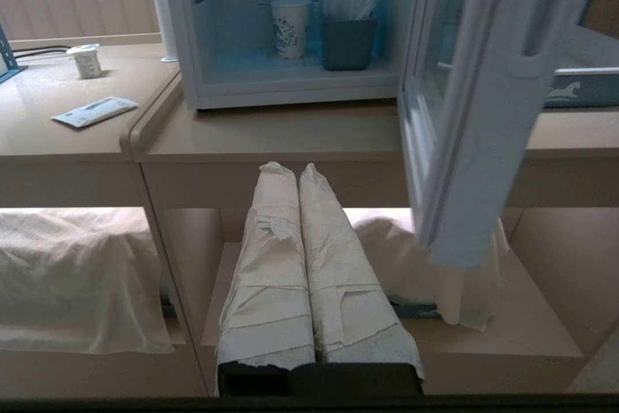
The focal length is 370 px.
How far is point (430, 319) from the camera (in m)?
0.852
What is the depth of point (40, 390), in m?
0.995
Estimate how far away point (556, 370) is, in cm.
81.3
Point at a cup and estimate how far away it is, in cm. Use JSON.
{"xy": [294, 38], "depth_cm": 65.0}
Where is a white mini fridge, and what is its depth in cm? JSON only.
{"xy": [465, 61], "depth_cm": 22.0}
